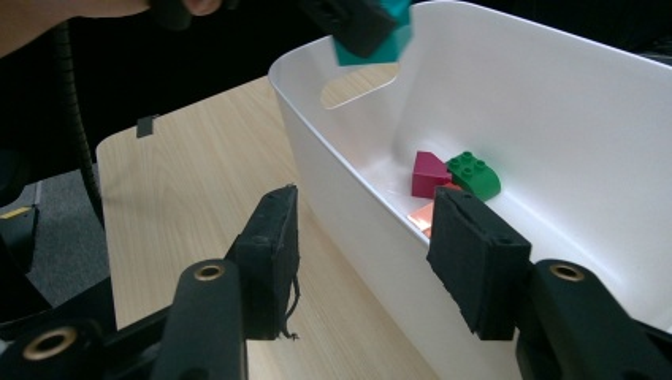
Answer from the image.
[request] I'd like the distance from the camera to the green brick seen at (476, 174). Report lengths in inches. A rough figure will do.
[reply] 12
[request] How far off is the magenta brick seen at (428, 173) from whoever took this picture (inches)? A rough figure will do.
[reply] 12
[request] Work out whether the spot at (384, 37) or the spot at (257, 176) is the more distant one.
[reply] spot at (257, 176)
[request] Depth reading at the spot at (344, 357) (inches)? A rough figure will do.
[reply] 10
[request] which is nearer, the spot at (339, 273) or the spot at (436, 363)
[reply] spot at (436, 363)
